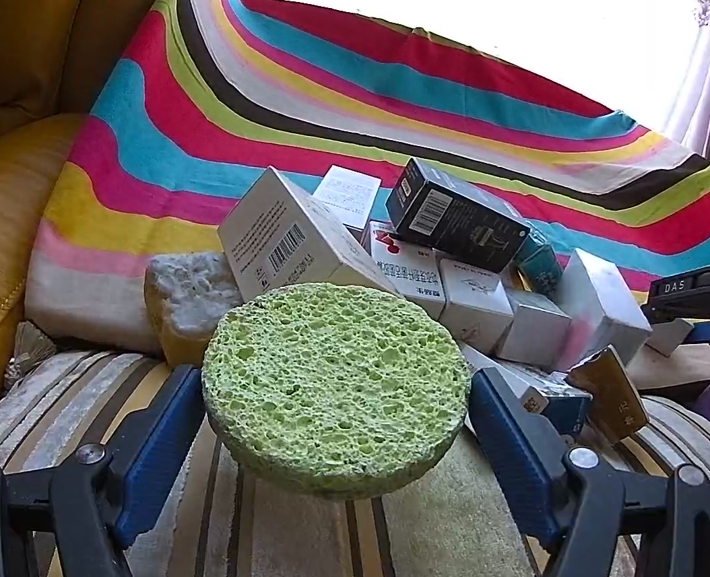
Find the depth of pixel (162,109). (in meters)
Around 0.324 meters
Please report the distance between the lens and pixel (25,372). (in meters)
Around 0.174 meters
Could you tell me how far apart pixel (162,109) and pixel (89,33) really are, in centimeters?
Around 14.3 centimeters
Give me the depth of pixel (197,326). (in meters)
Around 0.172 meters
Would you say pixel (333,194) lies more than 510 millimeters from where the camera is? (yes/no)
No
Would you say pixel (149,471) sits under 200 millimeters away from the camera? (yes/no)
Yes
